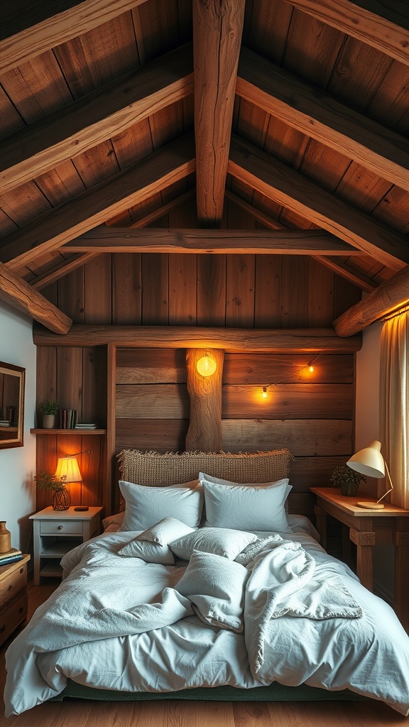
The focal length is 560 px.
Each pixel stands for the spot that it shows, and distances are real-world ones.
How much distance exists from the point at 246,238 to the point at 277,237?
0.21m

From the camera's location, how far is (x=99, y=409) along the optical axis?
16.1ft

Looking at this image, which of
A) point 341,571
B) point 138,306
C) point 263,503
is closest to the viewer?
point 341,571

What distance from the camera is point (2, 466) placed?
13.3 feet

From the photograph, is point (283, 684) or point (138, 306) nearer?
point (283, 684)

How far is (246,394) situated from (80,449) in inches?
61.0

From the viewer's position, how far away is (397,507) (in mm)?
3713

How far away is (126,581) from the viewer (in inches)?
120

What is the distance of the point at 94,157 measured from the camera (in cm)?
329

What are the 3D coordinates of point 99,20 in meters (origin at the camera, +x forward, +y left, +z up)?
(2.10, 0.39, 1.29)

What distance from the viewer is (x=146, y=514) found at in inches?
161

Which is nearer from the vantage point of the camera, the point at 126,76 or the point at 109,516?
the point at 126,76

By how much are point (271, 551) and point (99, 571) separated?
101 cm

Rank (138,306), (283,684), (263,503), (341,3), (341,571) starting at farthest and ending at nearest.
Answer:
(138,306) → (263,503) → (341,571) → (283,684) → (341,3)

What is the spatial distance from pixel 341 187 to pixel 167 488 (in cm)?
252

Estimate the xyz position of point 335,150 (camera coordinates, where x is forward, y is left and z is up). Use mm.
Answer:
(3049, -718, 1165)

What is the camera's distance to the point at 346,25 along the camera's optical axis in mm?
2115

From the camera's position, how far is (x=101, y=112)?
2.72 meters

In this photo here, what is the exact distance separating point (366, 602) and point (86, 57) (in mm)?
2989

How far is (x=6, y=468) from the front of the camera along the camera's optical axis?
13.6 feet

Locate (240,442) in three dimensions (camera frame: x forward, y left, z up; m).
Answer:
(4.87, -0.31, -0.69)

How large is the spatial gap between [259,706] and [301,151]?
305 cm
